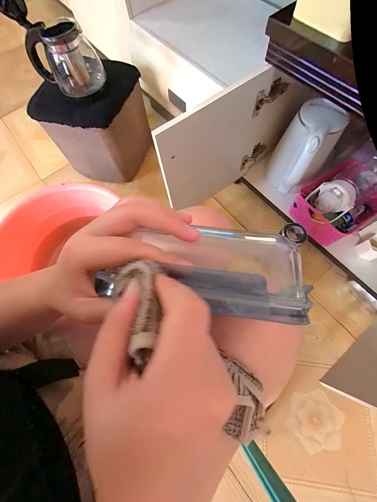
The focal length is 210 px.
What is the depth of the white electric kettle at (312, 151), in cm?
61.4
